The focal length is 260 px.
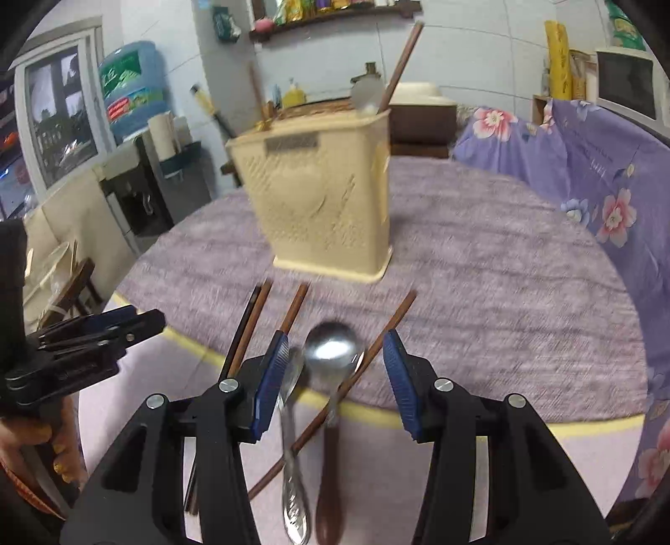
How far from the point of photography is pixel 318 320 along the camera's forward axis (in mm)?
232

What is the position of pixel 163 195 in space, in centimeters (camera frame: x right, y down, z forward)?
(-63.6, -27.9, 77.1)

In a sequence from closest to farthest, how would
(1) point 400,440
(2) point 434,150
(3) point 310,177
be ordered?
(1) point 400,440
(3) point 310,177
(2) point 434,150

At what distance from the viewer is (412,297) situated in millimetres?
231

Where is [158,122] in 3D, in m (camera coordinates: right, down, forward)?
(-0.591, -0.491, 0.598)

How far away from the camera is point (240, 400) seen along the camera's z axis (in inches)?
2.86

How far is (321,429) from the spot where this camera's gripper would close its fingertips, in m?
0.079

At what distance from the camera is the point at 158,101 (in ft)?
2.154

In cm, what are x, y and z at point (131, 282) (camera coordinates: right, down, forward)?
(-34.9, 2.1, 33.8)

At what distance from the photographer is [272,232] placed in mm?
270

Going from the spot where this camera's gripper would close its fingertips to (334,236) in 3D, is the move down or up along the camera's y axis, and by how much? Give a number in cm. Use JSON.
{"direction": "up", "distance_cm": 6.8}

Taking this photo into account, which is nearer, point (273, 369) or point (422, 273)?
point (273, 369)

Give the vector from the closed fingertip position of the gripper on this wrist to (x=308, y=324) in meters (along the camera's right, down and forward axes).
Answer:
(-0.026, 0.012, 0.101)

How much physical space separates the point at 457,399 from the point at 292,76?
1.316m

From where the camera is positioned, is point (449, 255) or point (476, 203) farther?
point (476, 203)

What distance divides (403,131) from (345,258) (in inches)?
21.83

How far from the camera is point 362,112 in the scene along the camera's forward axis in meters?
0.198

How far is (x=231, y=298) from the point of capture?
273mm

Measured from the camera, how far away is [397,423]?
5.90 inches

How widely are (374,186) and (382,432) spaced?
181mm

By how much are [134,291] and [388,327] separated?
15.05 inches

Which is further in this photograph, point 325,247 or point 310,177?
point 325,247

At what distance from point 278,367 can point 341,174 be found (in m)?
0.147

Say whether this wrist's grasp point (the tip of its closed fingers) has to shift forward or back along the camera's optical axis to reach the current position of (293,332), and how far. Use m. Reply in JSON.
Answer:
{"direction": "forward", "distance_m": 0.097}

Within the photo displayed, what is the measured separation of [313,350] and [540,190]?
29.50 inches

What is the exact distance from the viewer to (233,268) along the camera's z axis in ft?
1.032

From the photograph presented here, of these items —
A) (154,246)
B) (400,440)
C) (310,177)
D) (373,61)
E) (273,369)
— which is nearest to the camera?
(273,369)
